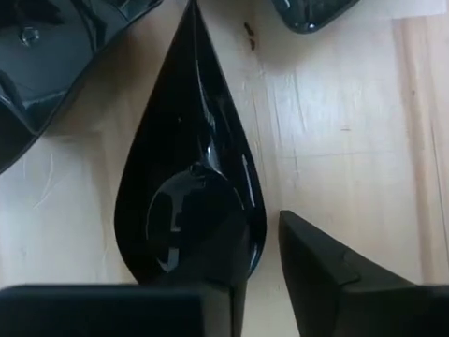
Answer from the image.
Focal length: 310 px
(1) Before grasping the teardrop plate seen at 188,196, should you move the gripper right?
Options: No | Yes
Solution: No
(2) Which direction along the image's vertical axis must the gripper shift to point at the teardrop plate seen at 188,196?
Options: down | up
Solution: up
